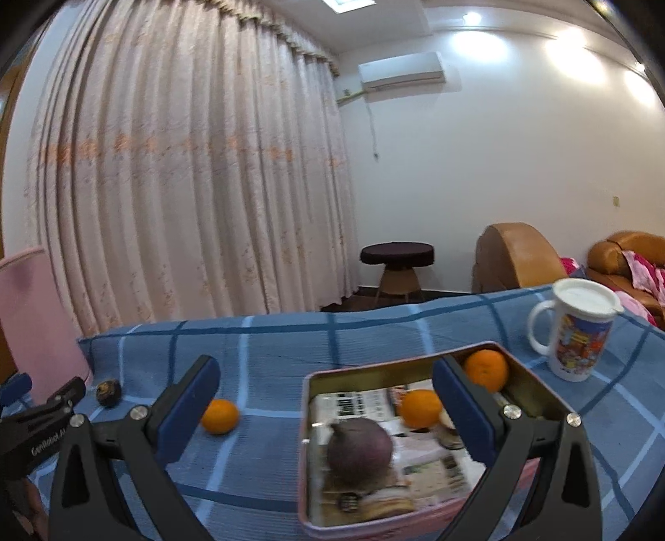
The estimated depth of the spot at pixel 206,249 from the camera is 117.2 cm.
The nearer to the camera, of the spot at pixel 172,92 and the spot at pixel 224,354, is the spot at pixel 224,354.
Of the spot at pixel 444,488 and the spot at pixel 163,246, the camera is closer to the spot at pixel 444,488.
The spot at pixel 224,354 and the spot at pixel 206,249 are 104.7 cm apart.
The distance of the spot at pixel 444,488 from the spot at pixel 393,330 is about 18.6 cm.
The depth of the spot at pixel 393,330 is 28.5 cm.
